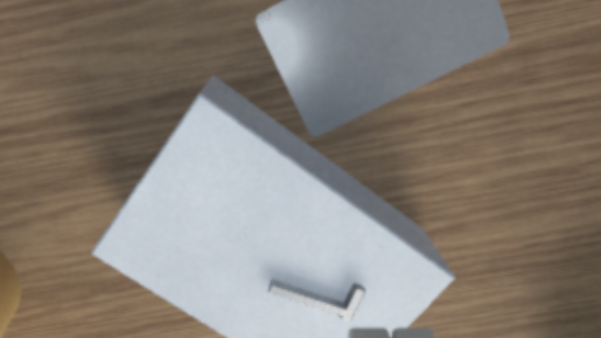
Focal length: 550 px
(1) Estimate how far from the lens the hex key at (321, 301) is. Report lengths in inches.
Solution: As far as I can tell, the hex key at (321, 301) is 7.8 inches from the camera.
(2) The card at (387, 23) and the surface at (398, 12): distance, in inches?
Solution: A straight line from the card at (387, 23) to the surface at (398, 12) would be 0.2 inches long.
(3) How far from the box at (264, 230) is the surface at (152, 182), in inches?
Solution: From the surface at (152, 182) to the box at (264, 230) it is 1.7 inches.
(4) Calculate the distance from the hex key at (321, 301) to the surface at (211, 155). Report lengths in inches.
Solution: The distance of the hex key at (321, 301) from the surface at (211, 155) is about 2.6 inches.
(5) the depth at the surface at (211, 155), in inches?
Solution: The photo places the surface at (211, 155) at a depth of 7.3 inches.
